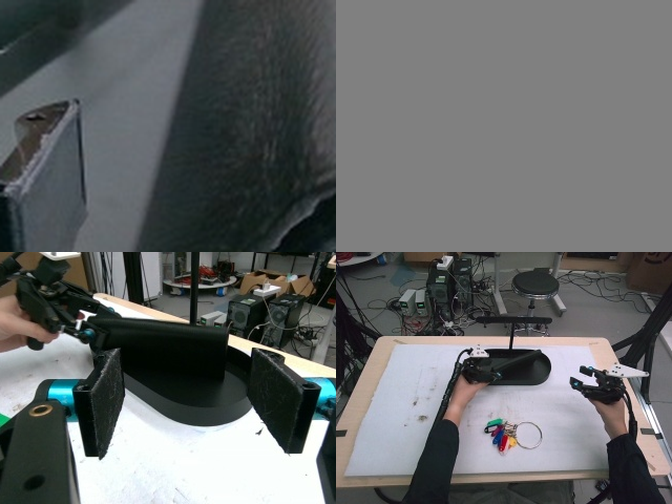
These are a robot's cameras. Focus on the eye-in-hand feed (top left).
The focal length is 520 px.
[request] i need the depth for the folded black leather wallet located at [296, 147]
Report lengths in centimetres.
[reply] The distance between the lens and the folded black leather wallet located at [296, 147] is 8.2cm.
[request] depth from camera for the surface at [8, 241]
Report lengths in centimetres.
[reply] The range from the camera to the surface at [8, 241] is 7.5cm.
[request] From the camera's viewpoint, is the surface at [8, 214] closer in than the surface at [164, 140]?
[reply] Yes
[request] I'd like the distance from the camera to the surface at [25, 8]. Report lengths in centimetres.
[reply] The surface at [25, 8] lies at roughly 20.6cm from the camera.
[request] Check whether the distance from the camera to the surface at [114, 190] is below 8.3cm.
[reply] No
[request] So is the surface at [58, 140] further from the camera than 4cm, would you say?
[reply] Yes
